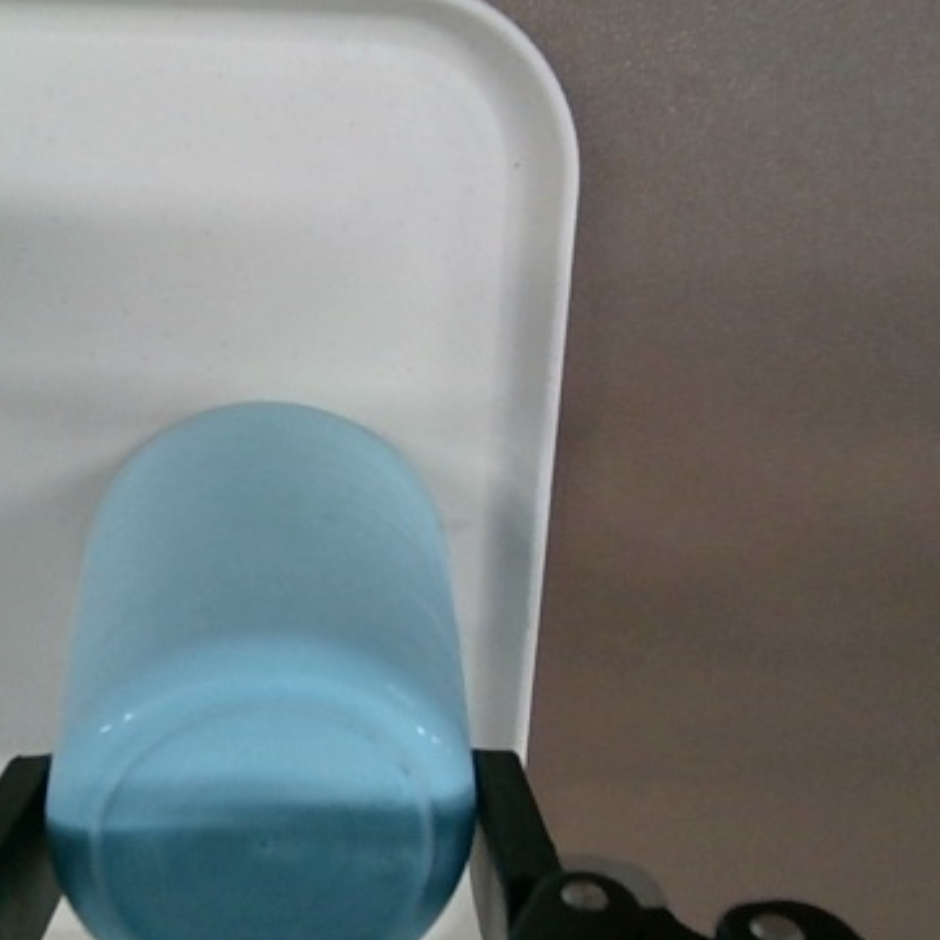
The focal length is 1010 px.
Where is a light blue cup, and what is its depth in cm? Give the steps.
Pixel: (260, 795)
Edge pixels: (66, 702), (463, 702)
Size in the image = 463 - 66 = 397 px
Real size ≈ 5.4 cm
Distance from the camera = focal length · real size / size in the image = 1010 · 5.4 / 397 = 13.7 cm
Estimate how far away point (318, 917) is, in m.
0.134
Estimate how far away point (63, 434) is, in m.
0.197
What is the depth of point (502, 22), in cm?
17.8
